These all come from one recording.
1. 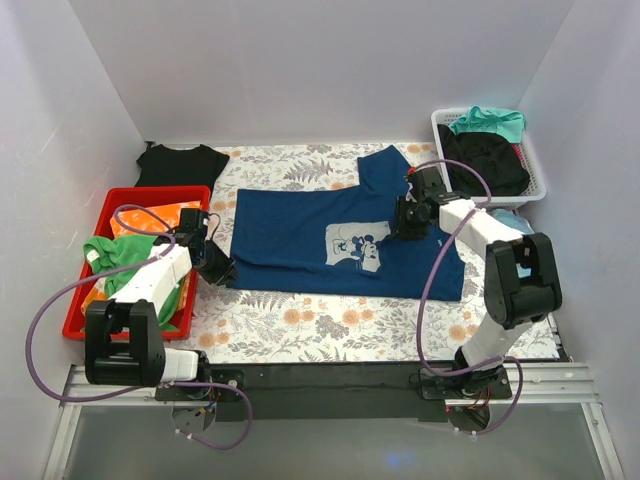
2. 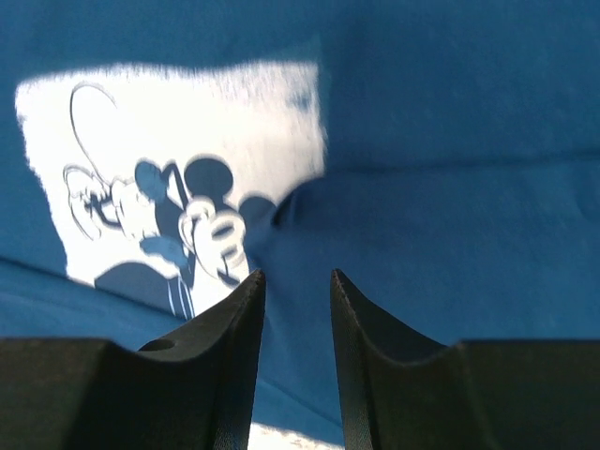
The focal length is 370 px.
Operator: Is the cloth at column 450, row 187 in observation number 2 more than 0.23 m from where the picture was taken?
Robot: no
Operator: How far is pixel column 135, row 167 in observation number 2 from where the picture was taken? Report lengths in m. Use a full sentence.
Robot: The range from the camera to pixel column 135, row 167 in observation number 2 is 0.203 m.
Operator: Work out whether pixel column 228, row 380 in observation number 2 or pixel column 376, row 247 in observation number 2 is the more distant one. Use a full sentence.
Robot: Ranking pixel column 228, row 380 in observation number 2 and pixel column 376, row 247 in observation number 2 by depth, the farther comes out as pixel column 376, row 247 in observation number 2.
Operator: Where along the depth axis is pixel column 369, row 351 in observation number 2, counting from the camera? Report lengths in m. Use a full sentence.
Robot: Pixel column 369, row 351 in observation number 2 appears at a camera distance of 0.070 m.
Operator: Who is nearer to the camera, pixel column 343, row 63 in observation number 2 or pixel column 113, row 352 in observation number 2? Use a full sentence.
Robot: Pixel column 343, row 63 in observation number 2 and pixel column 113, row 352 in observation number 2 differ in depth, and the closer of them is pixel column 113, row 352 in observation number 2.
